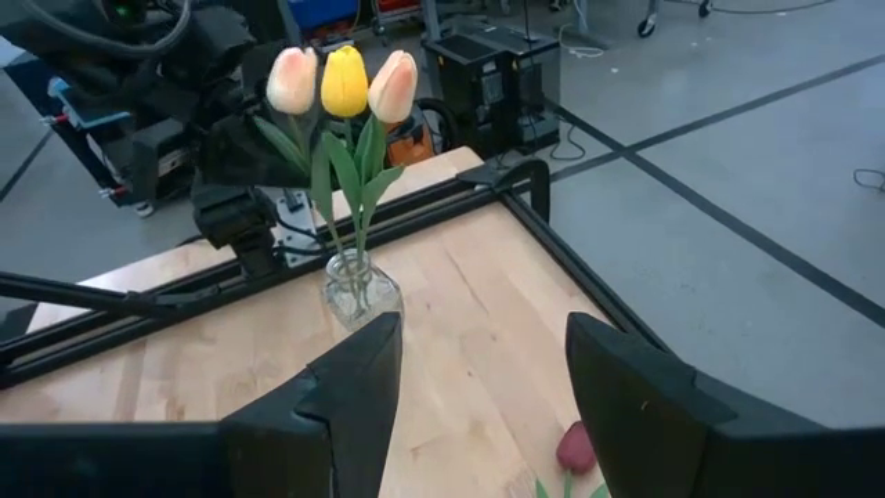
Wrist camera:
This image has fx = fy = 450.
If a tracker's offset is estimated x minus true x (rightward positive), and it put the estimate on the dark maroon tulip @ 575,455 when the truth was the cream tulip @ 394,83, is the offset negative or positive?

positive

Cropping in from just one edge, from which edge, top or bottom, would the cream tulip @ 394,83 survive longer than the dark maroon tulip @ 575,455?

bottom

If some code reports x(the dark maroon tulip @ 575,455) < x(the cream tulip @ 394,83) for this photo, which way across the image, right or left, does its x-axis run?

left

